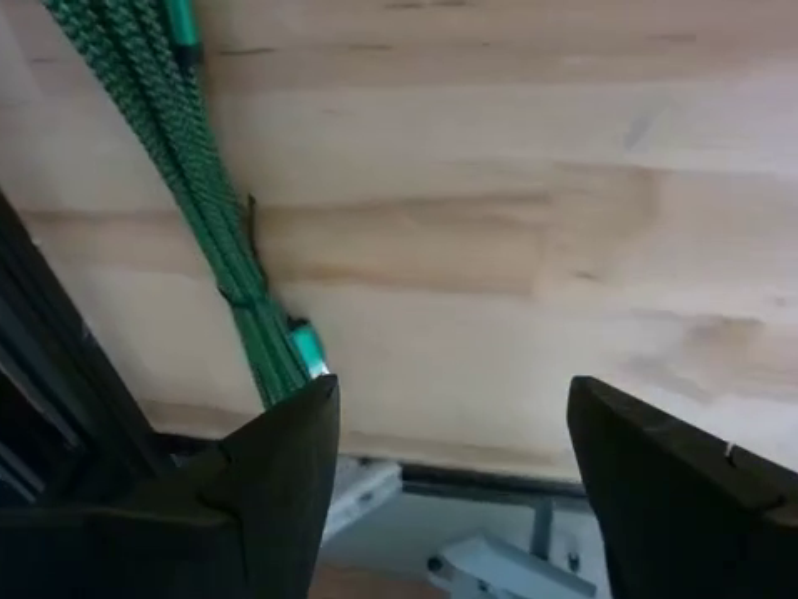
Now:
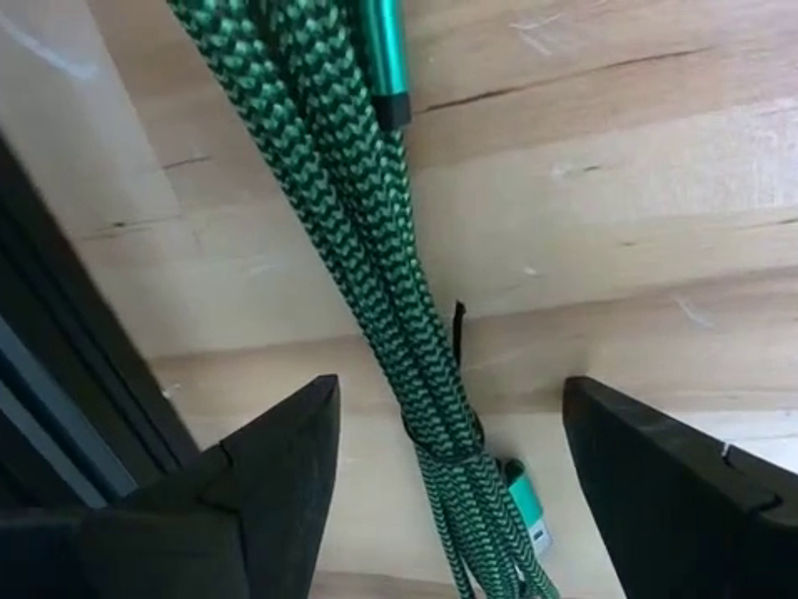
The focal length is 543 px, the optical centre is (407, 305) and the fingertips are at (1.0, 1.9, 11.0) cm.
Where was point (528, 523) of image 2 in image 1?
[310, 364]
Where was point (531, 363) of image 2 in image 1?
[306, 244]
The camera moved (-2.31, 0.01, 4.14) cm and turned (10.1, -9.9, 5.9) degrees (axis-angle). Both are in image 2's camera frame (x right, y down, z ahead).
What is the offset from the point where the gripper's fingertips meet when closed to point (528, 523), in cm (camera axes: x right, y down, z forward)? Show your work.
Same point in image 1: (310, 364)
Lens distortion: small
With the camera's turn undone = (310, 364) rotated by (-10.1, 9.9, -5.9) degrees = (415, 467)
Parallax in x = 415 - 528 = -113 px
Pixels from centre = 415 - 407 = 8 px
Depth = (focal length × move right - pixels from centre × move ahead) / parallax = (543 × (-2.31) - 8 × 4.14) / (-113) = (-1254.33 - 33.12) / (-113) = -1287.45 / (-113) = 11.4 cm
Right of the camera = (x - centre x) × depth / focal length = (528 - 407) × 11.4 / 543 = 2.5 cm
Down from the camera = (y - centre y) × depth / focal length = (523 - 305) × 11.4 / 543 = 4.6 cm
Offset = (right, down, depth) - fingertips = (2.5, 4.6, 11.4) - (1.0, 1.9, 11.0) = (1.5, 2.7, 0.4) cm
Would the fingertips close on that exact spot? no
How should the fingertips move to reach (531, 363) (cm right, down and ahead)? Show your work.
Same point in image 1: (306, 244)
Lens distortion: small
With the camera's turn undone = (306, 244) rotated by (-10.1, 9.9, -5.9) degrees = (400, 346)
Parallax in x = 400 - 531 = -131 px
Pixels from centre = 400 - 407 = -7 px
Depth = (focal length × move right - pixels from centre × move ahead) / parallax = (543 × (-2.31) - (-7) × 4.14) / (-131) = (-1254.33 - (-28.98)) / (-131) = -1225.35 / (-131) = 9.4 cm
Right of the camera = (x - centre x) × depth / focal length = (531 - 407) × 9.4 / 543 = 2.1 cm
Down from the camera = (y - centre y) × depth / focal length = (363 - 305) × 9.4 / 543 = 1.0 cm
Offset = (right, down, depth) - fingertips = (2.1, 1.0, 9.4) - (1.0, 1.9, 11.0) = (1.1, -0.9, -1.6) cm
Would the fingertips close on that exact spot? maybe
